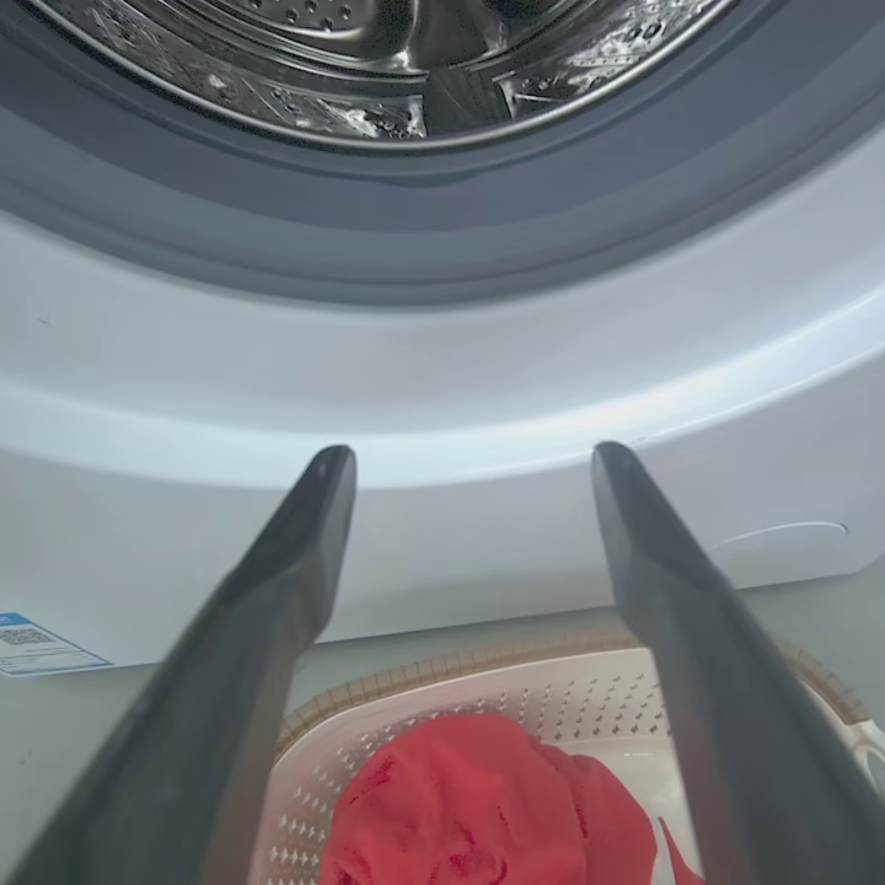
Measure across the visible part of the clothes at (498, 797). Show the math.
Physical size ≈ 15.2 cm
Edges: (339, 797), (633, 797)
Size in the image = 633 − 339 = 294 px
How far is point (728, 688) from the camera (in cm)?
6.4
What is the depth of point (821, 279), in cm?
22.4
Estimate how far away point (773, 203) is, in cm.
19.5
